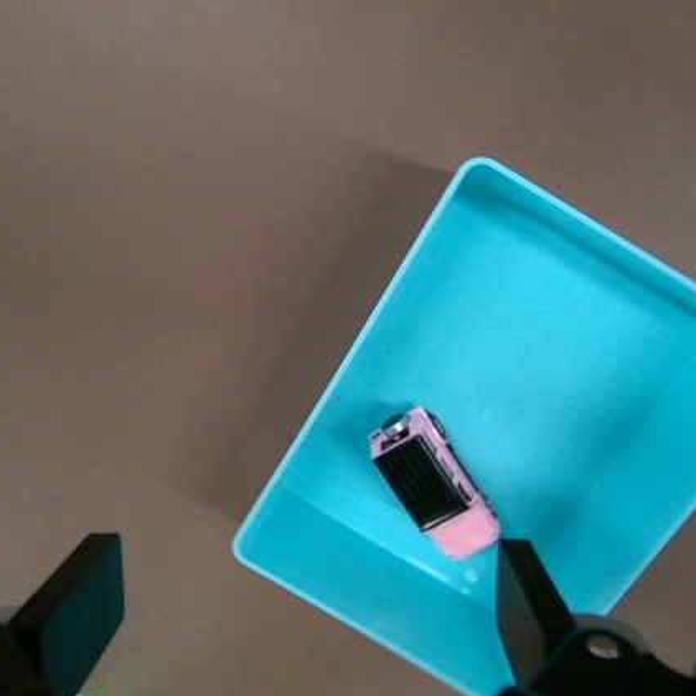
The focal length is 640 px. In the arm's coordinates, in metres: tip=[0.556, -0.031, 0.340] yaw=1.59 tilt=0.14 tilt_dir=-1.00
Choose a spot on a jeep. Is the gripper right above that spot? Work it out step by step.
Jeep: at (431, 485)
Going straight down, the gripper lands at: (392, 313)
Error right in the picture ≈ 0.032 m
Error up in the picture ≈ -0.120 m
Picture right, in the arm's axes = (cos(yaw), sin(yaw)) = (cos(1.59), sin(1.59)) = (-0.019, 1.000)
Picture up, in the arm's axes = (-sin(yaw), cos(yaw)) = (-1.000, -0.019)
Move = error right × picture right + error up × picture up = 0.032 × (-0.019, 1.000) + (-0.120) × (-1.000, -0.019) = (0.119, 0.034) m
New position = tip + move = (0.556, -0.031) + (0.119, 0.034) = (0.675, 0.003) m
Distance to move = √(0.119² + 0.034²) = 0.124 m
Lined up (within 0.02 m)? 0.124 ≥ 0.02, so no
